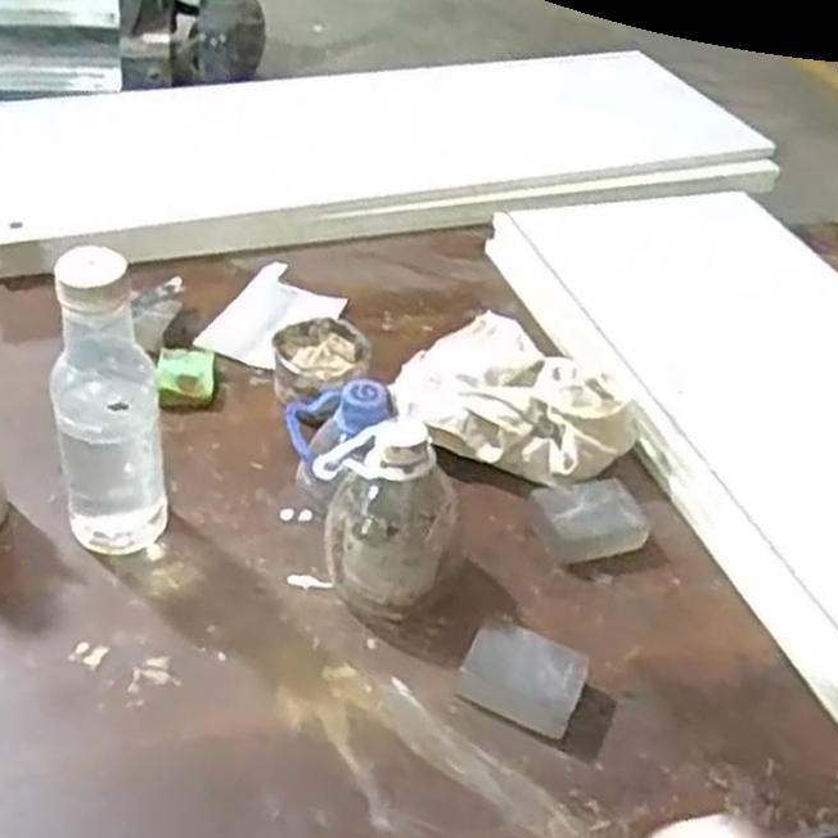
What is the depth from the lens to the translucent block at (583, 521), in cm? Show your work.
Edge pixels: (536, 531), (645, 514)
Physical span across the view: about 7.9 cm
Span in the image = sqrt((645 - 536)^2 + (531 - 514)^2) = 110 px
Focal length: about 1000 px
Depth = focal length * physical span / span in the image = 1000 * 7.9 / 110 = 71.8 cm
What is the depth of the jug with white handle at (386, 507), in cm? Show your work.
Edge pixels: (394, 417), (394, 621)
Physical span across the view: about 13.0 cm
Span in the image = 621 - 417 = 204 px
Depth = focal length * physical span / span in the image = 1000 * 13.0 / 204 = 63.7 cm
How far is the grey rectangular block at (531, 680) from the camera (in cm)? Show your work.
Edge pixels: (467, 652), (578, 702)
Physical span across the view: about 7.4 cm
Span in the image = sqrt((578 - 467)^2 + (702 - 652)^2) = 122 px
Depth = focal length * physical span / span in the image = 1000 * 7.4 / 122 = 60.7 cm
